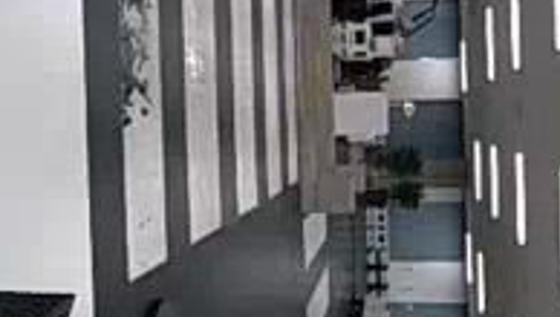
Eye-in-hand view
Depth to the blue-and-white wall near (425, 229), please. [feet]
Looks like 45.9 ft.

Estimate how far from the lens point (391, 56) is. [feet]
Somewhere near 33.4 ft.

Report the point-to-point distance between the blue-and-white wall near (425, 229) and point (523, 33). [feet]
Estimated: 22.8 ft.

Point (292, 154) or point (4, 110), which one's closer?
Closer: point (4, 110)

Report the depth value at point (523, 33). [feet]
Approximately 25.6 ft.

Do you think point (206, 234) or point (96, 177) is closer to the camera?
The closer one is point (96, 177).

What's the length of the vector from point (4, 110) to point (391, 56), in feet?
About 32.8 ft.

